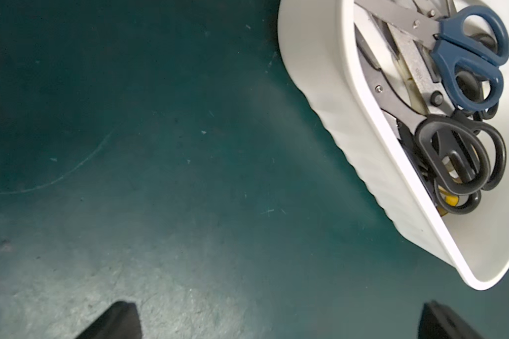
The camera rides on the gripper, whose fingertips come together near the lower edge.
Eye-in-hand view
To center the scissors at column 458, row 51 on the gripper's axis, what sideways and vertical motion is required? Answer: Correction is 11.1 cm to the right and 4.0 cm up.
